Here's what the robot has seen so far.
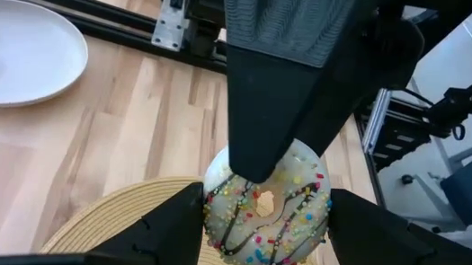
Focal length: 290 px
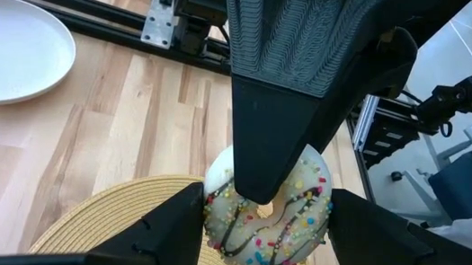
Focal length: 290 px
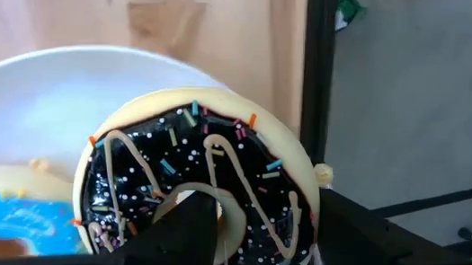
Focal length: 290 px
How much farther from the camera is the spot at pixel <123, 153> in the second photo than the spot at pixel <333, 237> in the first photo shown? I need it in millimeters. 308 mm
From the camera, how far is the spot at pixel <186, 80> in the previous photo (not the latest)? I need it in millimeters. around 523 mm
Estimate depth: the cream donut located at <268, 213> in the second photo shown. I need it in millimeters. around 93 mm
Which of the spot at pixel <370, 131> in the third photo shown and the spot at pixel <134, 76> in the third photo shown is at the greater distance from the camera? the spot at pixel <370, 131> in the third photo shown
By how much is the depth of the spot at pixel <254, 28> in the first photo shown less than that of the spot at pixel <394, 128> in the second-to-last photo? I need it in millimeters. 620 mm
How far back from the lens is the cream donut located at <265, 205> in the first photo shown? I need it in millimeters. around 92 mm
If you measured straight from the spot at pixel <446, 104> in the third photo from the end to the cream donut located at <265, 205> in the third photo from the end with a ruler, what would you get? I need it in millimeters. around 758 mm
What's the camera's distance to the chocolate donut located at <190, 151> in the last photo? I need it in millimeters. around 81 mm
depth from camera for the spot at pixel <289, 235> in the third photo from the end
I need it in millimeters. around 92 mm
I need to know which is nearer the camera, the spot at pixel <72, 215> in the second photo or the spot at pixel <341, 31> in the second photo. the spot at pixel <341, 31> in the second photo
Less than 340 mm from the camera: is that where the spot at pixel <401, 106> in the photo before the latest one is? no
